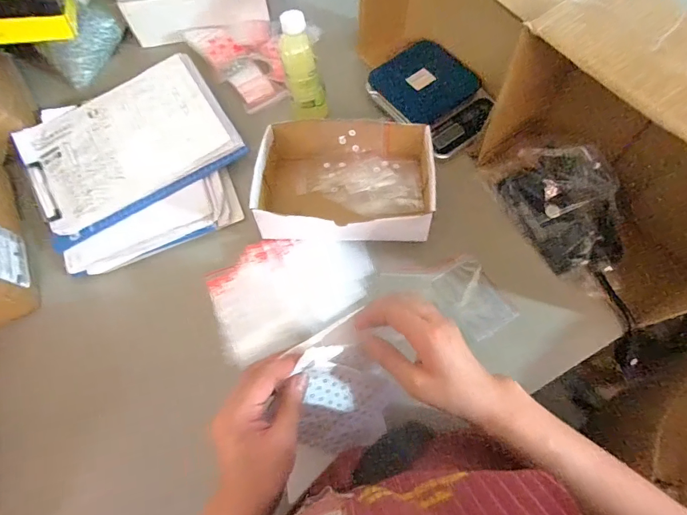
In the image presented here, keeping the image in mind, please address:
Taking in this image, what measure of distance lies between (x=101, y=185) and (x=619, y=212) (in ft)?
2.400

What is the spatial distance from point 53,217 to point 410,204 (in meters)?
0.510

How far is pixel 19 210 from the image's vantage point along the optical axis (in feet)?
1.932

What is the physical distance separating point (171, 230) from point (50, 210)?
0.172 meters

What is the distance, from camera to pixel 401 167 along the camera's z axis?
0.581 metres

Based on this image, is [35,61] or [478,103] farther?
[35,61]

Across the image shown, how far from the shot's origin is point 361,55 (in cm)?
69.1

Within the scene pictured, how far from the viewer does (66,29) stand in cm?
60.1

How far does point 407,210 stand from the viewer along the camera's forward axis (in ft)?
1.813

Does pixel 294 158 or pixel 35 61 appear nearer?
pixel 294 158

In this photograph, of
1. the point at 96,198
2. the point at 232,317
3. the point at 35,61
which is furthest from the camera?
the point at 35,61

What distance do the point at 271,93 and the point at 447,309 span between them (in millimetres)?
467

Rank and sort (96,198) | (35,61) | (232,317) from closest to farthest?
(232,317) → (96,198) → (35,61)

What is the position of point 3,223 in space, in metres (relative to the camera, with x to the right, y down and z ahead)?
(-0.473, -0.047, 0.552)

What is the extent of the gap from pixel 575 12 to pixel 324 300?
40.9cm

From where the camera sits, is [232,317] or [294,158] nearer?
[232,317]

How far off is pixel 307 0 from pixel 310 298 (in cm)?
60.7

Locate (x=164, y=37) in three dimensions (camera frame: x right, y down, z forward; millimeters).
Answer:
(-325, -401, 715)

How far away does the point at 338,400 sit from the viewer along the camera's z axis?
416mm

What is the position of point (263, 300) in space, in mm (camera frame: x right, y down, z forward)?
(-105, 57, 518)

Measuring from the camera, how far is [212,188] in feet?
1.938

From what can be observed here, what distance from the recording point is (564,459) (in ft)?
1.070

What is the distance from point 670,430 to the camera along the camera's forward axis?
19.39 inches
